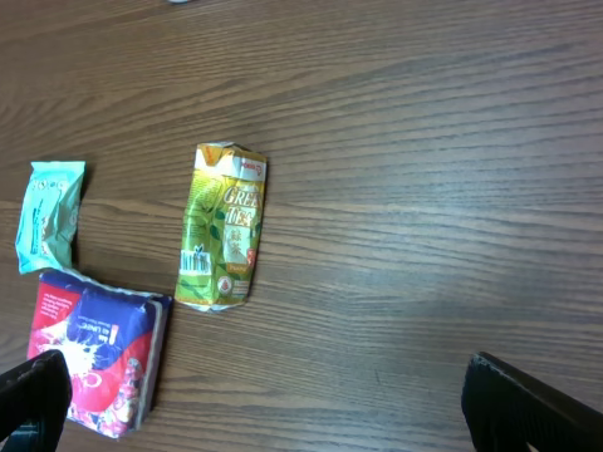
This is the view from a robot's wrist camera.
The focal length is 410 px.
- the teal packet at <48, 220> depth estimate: 426 mm.
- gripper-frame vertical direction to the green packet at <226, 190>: Down.
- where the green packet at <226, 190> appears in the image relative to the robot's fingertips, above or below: Above.
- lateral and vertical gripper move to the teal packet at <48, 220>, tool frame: 229 mm left, 102 mm down.
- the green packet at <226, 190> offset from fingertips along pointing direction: 239 mm.
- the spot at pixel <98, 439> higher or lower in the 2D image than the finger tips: Lower.
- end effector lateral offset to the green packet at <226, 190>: 32 mm left.
